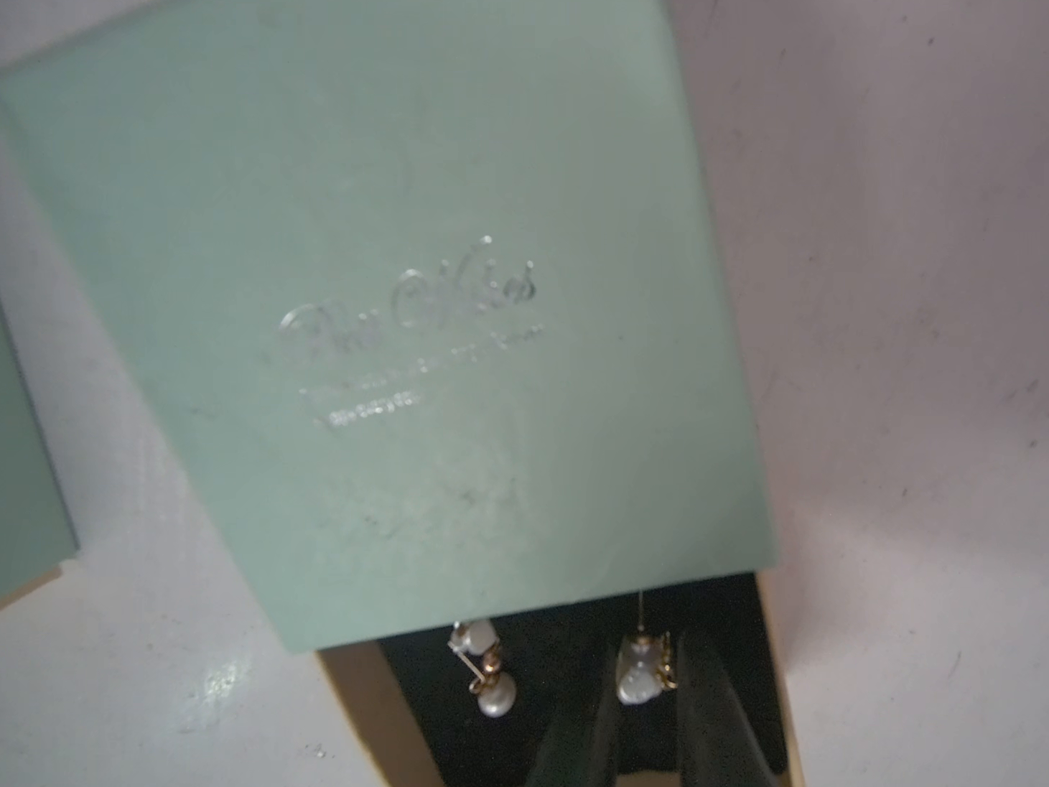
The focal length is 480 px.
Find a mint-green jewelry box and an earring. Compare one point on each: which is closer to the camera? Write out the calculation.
Mint-green jewelry box: pixel (362, 164), depth ≈ 6.3 cm
Earring: pixel (473, 638), depth ≈ 10.3 cm
Depths: 6.3 < 10.3
Answer: mint-green jewelry box
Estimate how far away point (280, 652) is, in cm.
13.7
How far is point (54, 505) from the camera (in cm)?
12.6
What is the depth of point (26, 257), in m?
0.108
